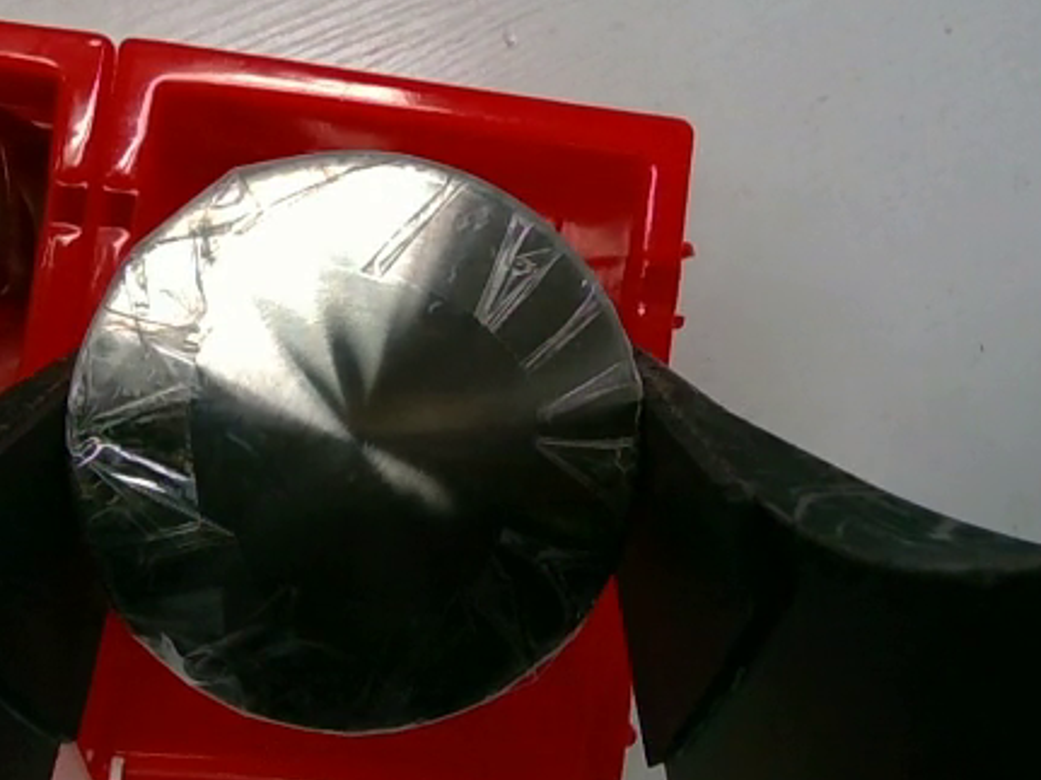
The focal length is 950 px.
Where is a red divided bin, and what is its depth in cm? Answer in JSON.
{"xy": [612, 158], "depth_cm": 19.7}
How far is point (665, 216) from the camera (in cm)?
19.8
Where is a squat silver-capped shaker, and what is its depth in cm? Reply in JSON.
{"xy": [358, 433], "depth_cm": 10.6}
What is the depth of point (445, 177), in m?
0.110
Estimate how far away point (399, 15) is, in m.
0.272
